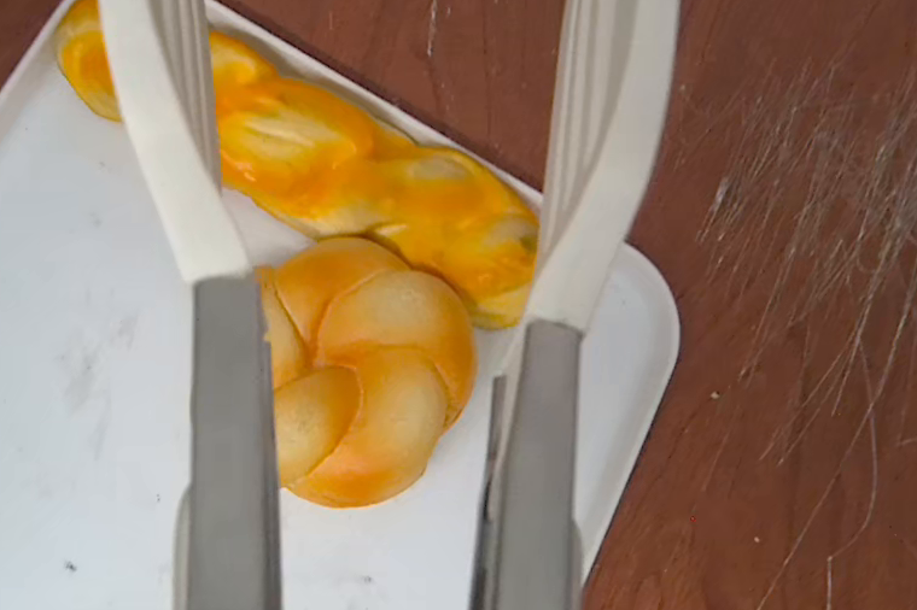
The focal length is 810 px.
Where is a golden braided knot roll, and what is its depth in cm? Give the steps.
Location: (366, 326)
Edges: (359, 238), (385, 498)
Size in pixels = √((385 − 359)² + (498 − 238)²) = 261 px
Physical size ≈ 8.4 cm
Depth = focal length × physical size / size in pixels = 810 × 8.4 / 261 = 26.1 cm
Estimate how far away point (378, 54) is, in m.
0.329
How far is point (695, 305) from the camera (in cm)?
33.0
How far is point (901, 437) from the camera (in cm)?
33.3
